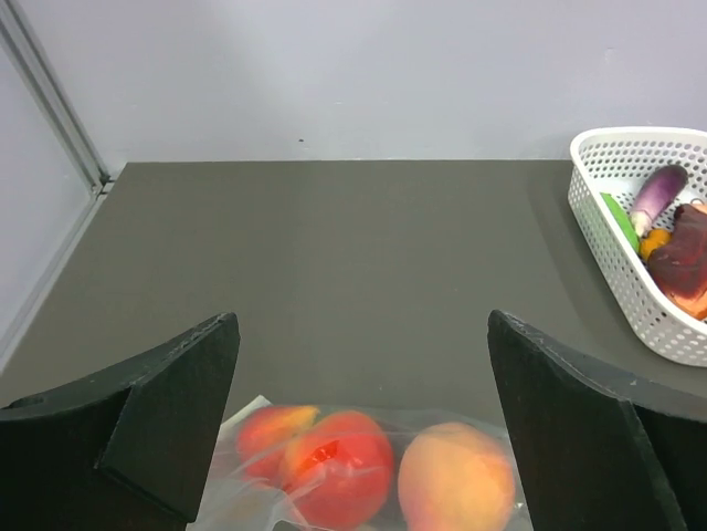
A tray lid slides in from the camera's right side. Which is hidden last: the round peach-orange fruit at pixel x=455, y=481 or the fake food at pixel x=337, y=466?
the fake food
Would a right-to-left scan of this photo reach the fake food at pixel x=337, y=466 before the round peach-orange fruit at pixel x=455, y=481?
no
